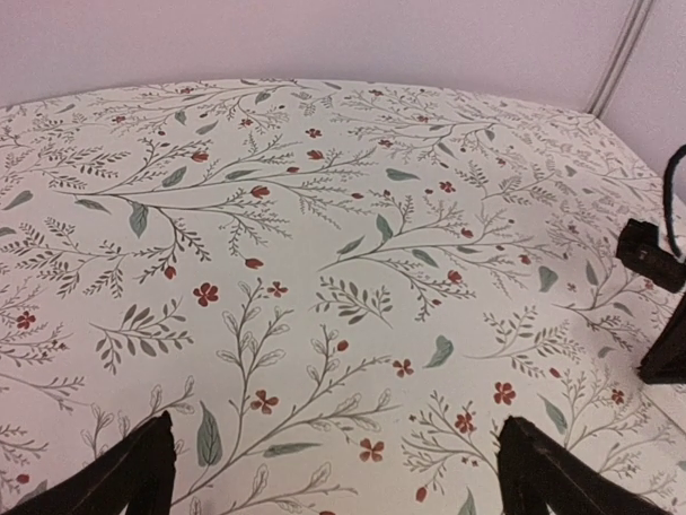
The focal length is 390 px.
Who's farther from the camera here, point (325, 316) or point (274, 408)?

point (325, 316)

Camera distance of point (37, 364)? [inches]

6.9

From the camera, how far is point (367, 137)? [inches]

15.1

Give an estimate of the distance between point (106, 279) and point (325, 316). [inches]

5.8

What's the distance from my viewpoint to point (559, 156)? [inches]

17.7

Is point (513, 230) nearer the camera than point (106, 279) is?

no

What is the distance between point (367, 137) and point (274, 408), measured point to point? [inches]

11.3

